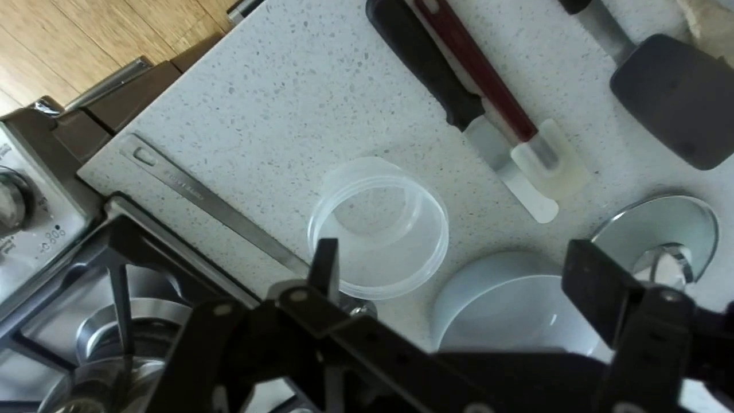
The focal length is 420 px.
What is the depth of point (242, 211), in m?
0.385
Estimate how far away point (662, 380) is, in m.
0.077
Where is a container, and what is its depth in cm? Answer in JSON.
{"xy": [378, 211], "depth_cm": 40.5}
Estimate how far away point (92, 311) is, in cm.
45.3
